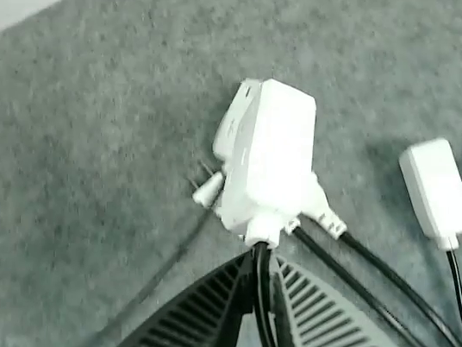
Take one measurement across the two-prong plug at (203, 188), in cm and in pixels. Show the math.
Real span ≈ 2.4 cm
Edges: (199, 204), (210, 167)
Apparent span = √((210 − 199)² + (204 − 167)²) = 39 px
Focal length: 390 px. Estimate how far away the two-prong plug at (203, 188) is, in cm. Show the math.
Distance = focal length × real span / apparent span = 390 × 2.4 / 39 = 24.0 cm
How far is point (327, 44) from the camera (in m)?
0.24
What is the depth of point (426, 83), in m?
0.23
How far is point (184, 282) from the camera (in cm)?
24.3
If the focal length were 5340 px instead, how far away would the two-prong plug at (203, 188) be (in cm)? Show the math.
Distance = focal length × real span / apparent span = 5340 × 2.4 / 39 = 328.6 cm
